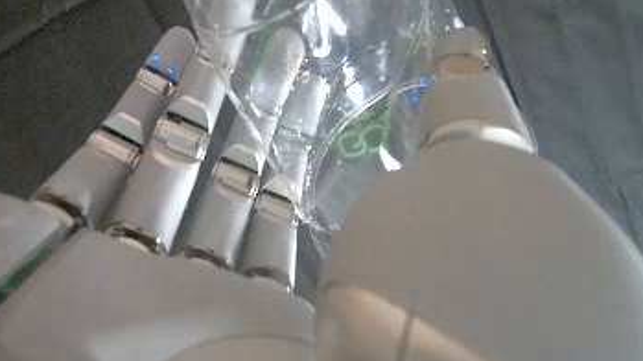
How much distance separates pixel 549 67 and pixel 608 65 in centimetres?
9.1

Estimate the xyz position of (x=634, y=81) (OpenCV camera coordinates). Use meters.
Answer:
(0.440, -0.134, 0.675)

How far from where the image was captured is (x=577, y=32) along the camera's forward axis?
635 millimetres

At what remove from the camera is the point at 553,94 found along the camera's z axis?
64.6 cm

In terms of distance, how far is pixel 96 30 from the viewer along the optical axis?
0.455 m

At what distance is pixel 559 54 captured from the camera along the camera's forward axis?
63.5 cm

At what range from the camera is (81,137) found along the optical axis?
1.550 ft

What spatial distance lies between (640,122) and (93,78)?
2.548 feet

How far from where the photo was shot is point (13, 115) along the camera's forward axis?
17.50 inches

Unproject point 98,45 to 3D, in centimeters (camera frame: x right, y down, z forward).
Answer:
(-27.5, -15.4, 45.8)

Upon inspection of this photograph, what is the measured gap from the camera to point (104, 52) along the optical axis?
461 millimetres

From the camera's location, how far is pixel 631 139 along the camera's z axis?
0.694 meters

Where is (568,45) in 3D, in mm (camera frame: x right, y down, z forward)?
(335, -176, 635)

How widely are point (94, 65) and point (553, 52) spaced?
62.0cm

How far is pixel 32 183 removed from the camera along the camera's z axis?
0.464 meters
